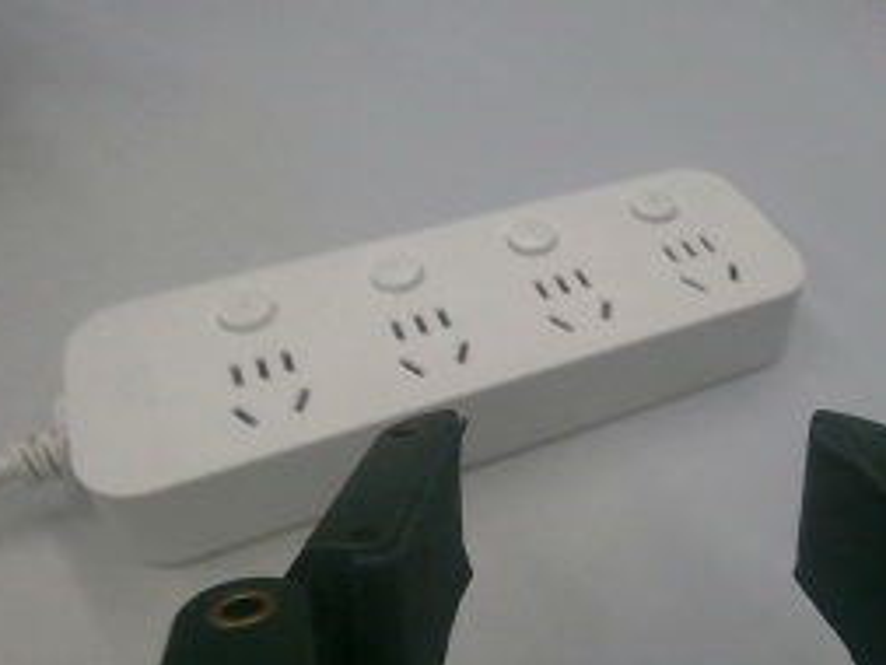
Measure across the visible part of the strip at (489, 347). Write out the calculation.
Physical span ≈ 20.0 cm
Opposite edges: (71, 452), (802, 269)
Span in the image = √((802 - 71)² + (452 - 269)²) = 754 px
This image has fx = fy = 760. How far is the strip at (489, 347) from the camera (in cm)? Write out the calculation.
Distance = focal length × physical span / span in the image = 760 × 20.0 / 754 = 20.2 cm
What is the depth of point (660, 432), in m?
0.23
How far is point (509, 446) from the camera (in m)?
0.22
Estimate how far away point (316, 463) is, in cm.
18.8
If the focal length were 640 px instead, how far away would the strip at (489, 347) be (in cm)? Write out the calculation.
Distance = focal length × physical span / span in the image = 640 × 20.0 / 754 = 17.0 cm
